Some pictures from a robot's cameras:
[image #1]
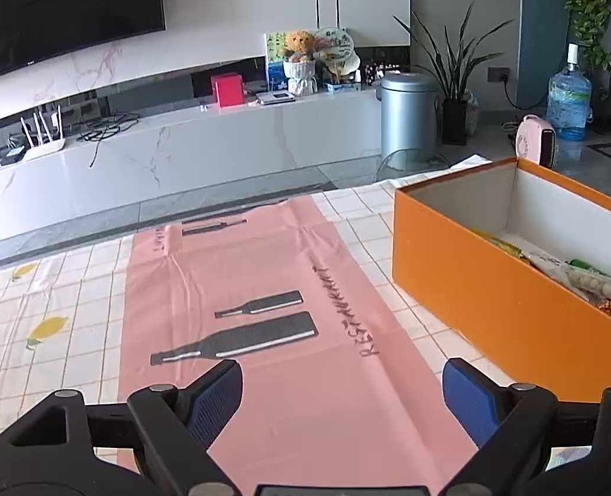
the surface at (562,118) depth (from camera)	6.9 ft
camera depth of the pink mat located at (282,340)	1.4 ft
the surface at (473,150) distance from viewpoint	6.6 ft
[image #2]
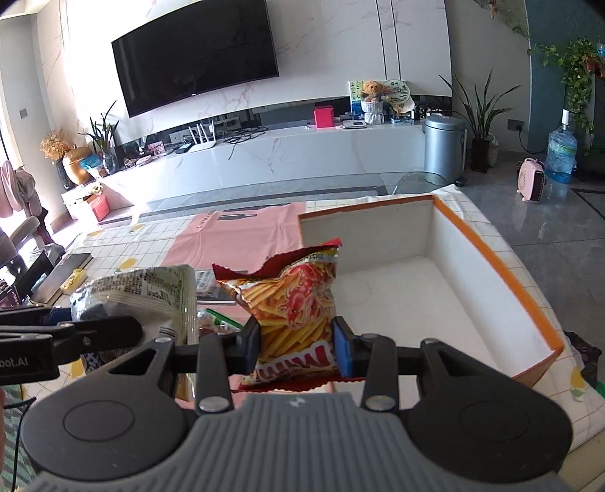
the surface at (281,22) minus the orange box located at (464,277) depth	3.3 ft
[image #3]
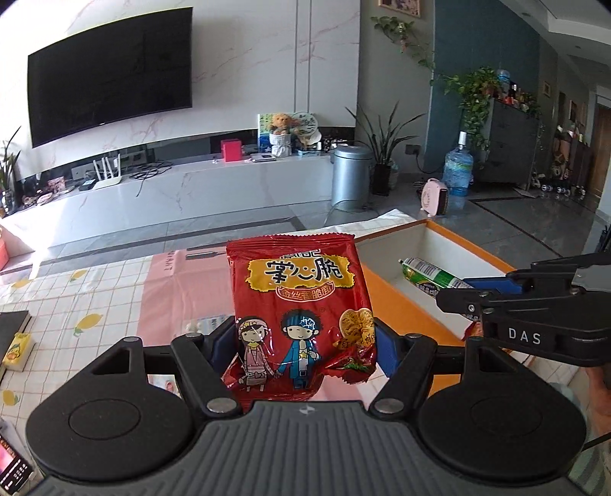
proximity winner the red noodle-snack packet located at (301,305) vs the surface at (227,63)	the red noodle-snack packet located at (301,305)
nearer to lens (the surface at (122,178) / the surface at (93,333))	the surface at (93,333)
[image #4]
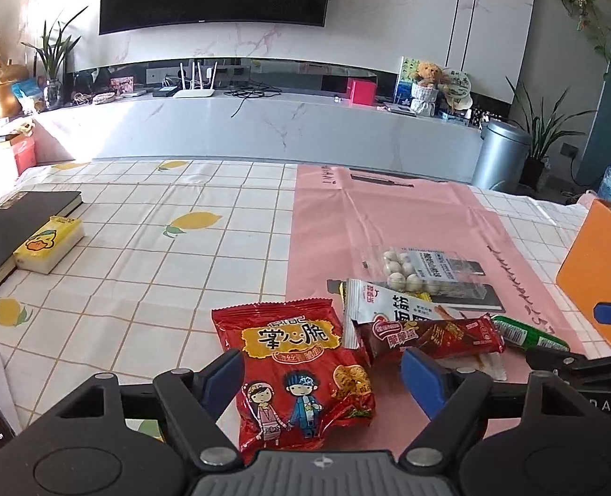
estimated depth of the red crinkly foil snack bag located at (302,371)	0.6 ft
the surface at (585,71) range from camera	5.0 ft
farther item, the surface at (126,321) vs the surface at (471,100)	the surface at (471,100)
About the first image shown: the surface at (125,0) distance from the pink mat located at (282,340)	5.5 ft
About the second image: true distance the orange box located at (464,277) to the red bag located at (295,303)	1.0 ft
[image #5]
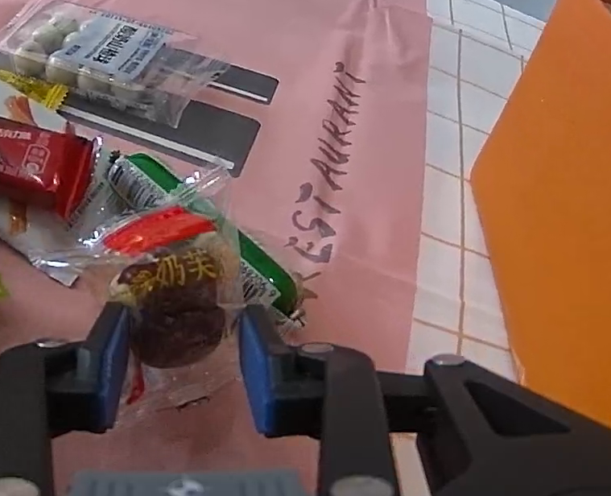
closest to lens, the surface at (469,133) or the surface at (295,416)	the surface at (295,416)
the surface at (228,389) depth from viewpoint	0.6 ft
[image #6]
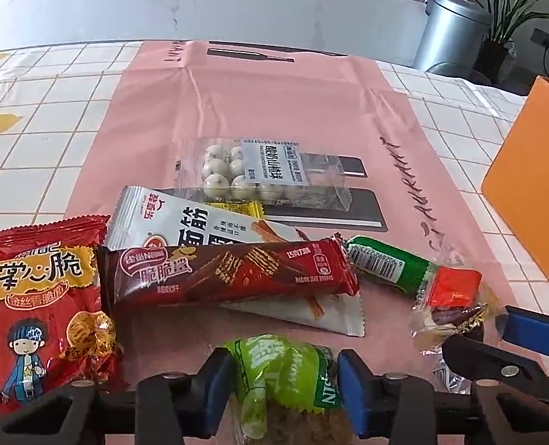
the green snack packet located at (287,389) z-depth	0.4 ft
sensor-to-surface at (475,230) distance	0.9 ft
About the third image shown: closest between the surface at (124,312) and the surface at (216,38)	the surface at (124,312)
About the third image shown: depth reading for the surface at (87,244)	4.5 ft
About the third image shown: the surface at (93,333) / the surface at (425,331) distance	1.6 ft
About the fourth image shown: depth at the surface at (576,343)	0.8 ft
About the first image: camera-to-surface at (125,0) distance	4.8 ft
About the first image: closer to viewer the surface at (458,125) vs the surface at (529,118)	the surface at (529,118)
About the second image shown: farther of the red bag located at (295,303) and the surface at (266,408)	the red bag located at (295,303)
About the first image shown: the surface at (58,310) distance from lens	1.6 ft
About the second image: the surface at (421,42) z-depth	4.4 ft
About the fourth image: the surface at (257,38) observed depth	5.1 ft
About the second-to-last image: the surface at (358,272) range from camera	0.8 ft
